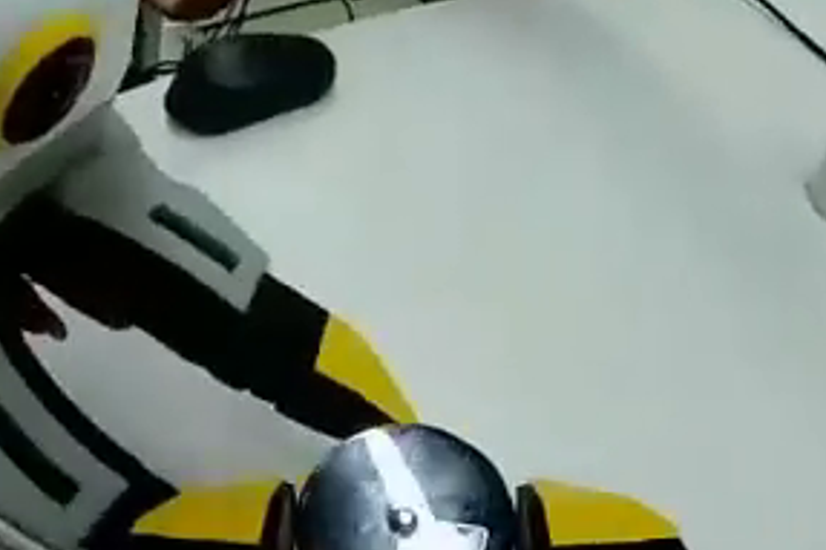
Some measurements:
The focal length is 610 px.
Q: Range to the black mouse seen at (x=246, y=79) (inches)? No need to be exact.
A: Roughly 13 in.
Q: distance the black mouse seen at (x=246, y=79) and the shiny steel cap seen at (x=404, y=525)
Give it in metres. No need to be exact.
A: The distance is about 0.27 m.
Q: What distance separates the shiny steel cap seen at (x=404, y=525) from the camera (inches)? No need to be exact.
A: I'd say 4 in.
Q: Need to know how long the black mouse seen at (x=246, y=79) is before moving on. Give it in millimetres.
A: I make the black mouse seen at (x=246, y=79) about 100 mm.
